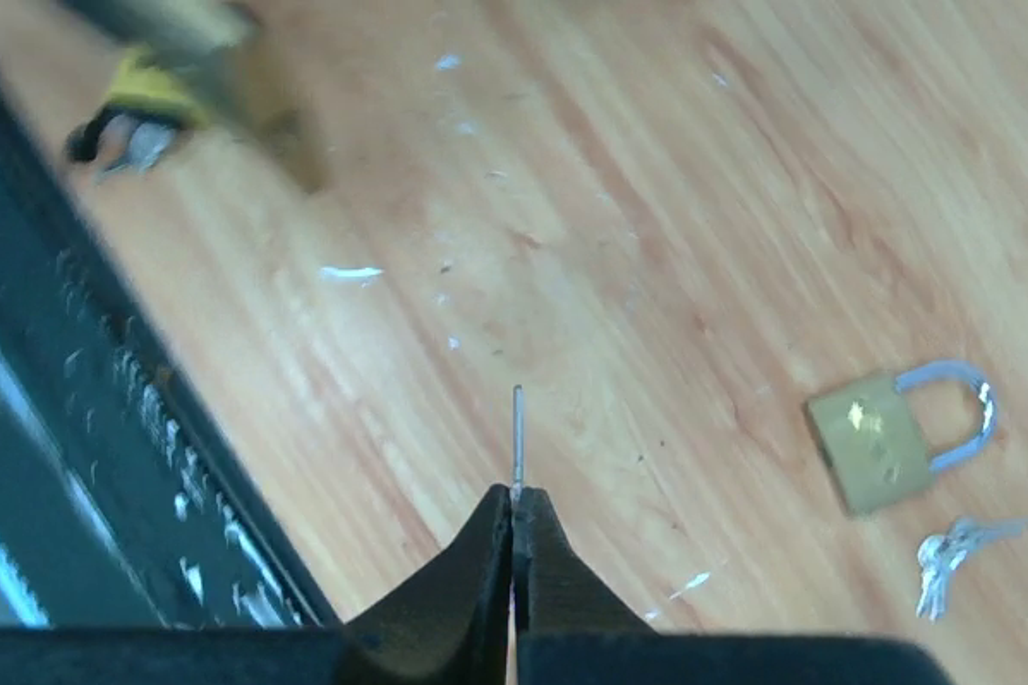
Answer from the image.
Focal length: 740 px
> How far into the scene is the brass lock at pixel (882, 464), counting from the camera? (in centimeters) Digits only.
39.6
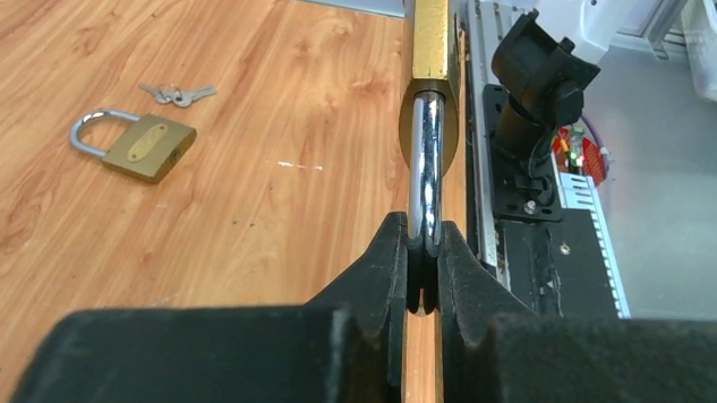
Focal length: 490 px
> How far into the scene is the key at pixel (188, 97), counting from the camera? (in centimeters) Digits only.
50.1
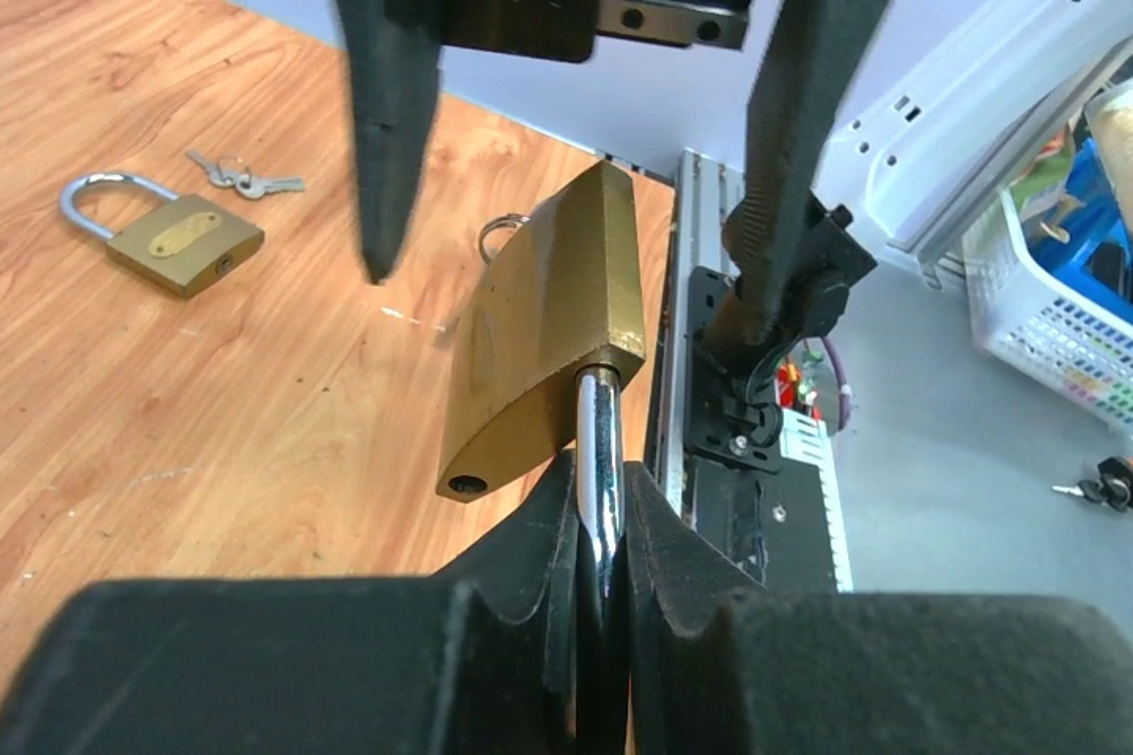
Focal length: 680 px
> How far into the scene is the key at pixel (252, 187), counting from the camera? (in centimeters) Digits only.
44.9
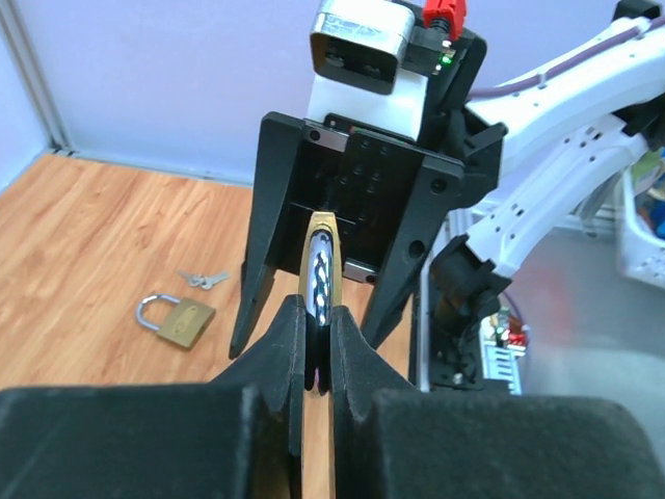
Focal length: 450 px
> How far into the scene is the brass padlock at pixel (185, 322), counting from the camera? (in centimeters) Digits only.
58.8
